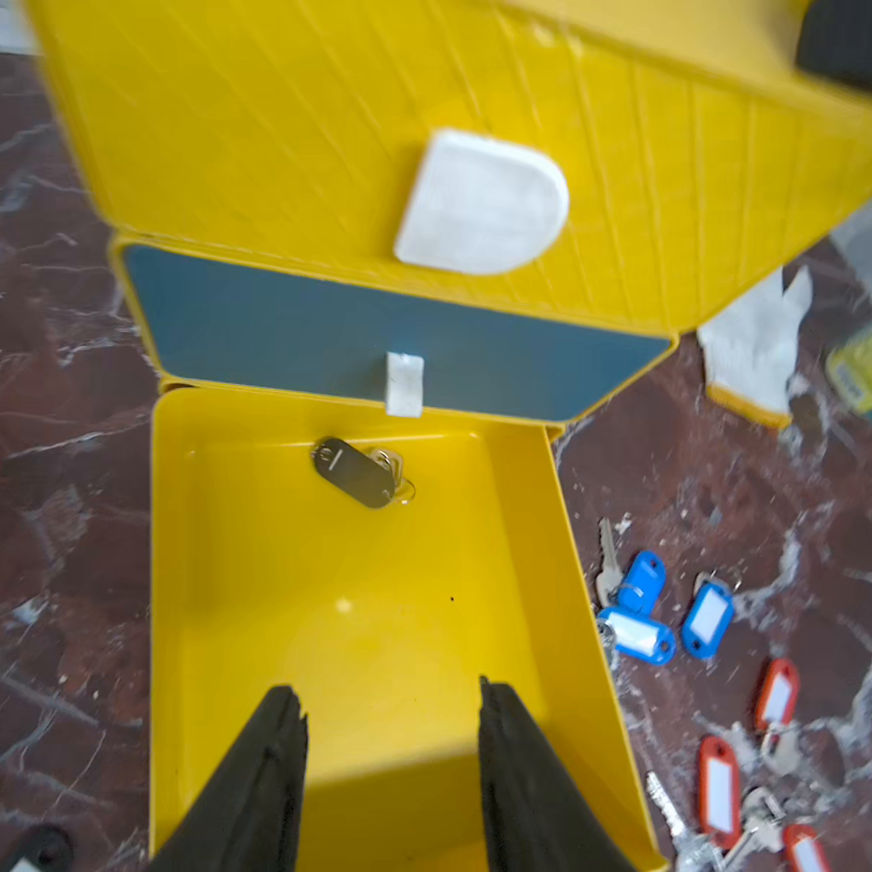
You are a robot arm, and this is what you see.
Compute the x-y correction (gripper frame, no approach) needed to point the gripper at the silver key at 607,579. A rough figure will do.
right 13 centimetres, then down 12 centimetres
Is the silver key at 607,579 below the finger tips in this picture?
no
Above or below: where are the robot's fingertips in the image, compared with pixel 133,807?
above
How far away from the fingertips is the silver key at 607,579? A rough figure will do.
approx 25 centimetres
